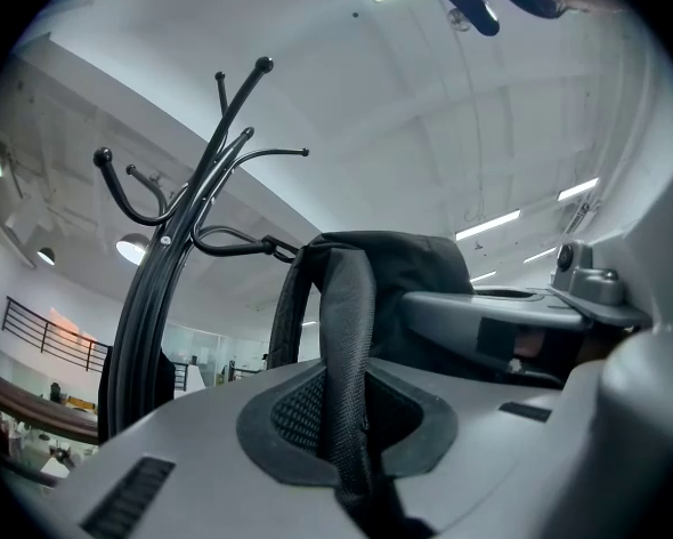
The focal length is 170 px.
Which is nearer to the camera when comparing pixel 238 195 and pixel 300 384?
pixel 300 384

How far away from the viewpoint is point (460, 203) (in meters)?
2.604

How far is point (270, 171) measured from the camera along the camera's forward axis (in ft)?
3.208

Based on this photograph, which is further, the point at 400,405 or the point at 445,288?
the point at 445,288

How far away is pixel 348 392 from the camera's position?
8.2 centimetres

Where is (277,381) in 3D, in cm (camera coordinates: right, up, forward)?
(-2.8, -5.3, 7.0)

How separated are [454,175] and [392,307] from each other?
3114 mm

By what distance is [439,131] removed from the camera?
1.684m

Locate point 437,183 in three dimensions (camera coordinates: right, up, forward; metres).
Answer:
(1.581, 1.369, 2.328)

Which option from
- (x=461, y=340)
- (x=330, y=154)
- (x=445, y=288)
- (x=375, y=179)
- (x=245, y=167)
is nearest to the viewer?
(x=461, y=340)

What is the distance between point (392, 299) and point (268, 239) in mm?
165

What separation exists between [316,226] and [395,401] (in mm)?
1244

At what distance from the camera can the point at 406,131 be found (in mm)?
1746

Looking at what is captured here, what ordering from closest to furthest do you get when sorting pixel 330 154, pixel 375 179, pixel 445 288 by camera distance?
pixel 445 288, pixel 330 154, pixel 375 179

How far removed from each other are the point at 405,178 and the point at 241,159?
8.538ft

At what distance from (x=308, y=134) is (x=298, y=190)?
1.115 metres

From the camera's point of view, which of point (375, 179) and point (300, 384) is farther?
point (375, 179)

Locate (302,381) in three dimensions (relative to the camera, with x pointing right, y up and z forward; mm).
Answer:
(-16, -54, 72)

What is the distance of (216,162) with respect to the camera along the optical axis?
0.232 metres

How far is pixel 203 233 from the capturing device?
0.680ft

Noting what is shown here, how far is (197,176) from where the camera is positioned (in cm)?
16.5

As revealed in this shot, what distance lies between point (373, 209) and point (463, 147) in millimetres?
1672

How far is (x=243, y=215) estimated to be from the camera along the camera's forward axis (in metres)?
2.624
